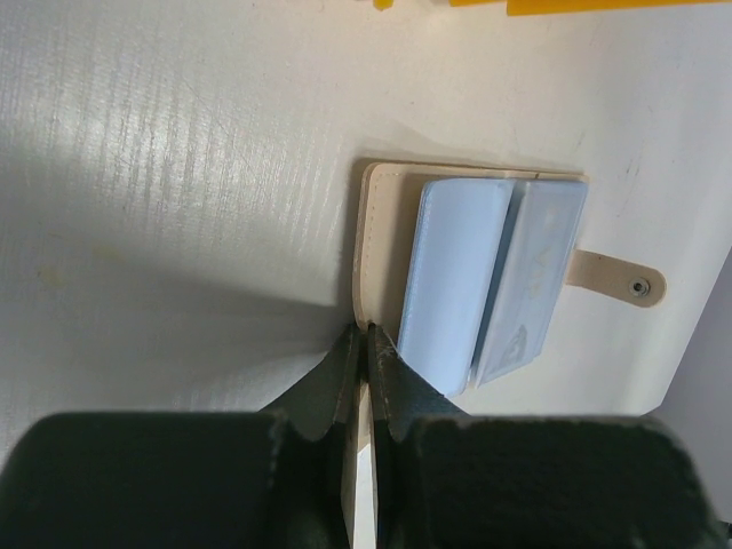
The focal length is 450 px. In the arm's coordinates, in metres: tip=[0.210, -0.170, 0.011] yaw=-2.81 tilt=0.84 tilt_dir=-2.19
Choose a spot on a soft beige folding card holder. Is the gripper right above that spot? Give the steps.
Soft beige folding card holder: at (392, 185)
Spot straight below the gripper: (357, 329)
Gap right in the image ≈ 0.010 m
Gap up in the image ≈ 0.047 m
Image right, in the arm's axes = (cos(yaw), sin(yaw)) = (cos(-2.81), sin(-2.81)) = (-0.946, -0.326)
Image up, in the arm's axes = (-sin(yaw), cos(yaw)) = (0.326, -0.946)
Move = gap right × image right + gap up × image up = 0.010 × (-0.946, -0.326) + 0.047 × (0.326, -0.946) = (0.006, -0.048) m
Goal = tip + move = (0.210, -0.170) + (0.006, -0.048) = (0.216, -0.218) m
Distance to move = √(0.006² + (-0.048)²) = 0.048 m
Lined up (within 0.02 m)? 0.048 ≥ 0.02, so no
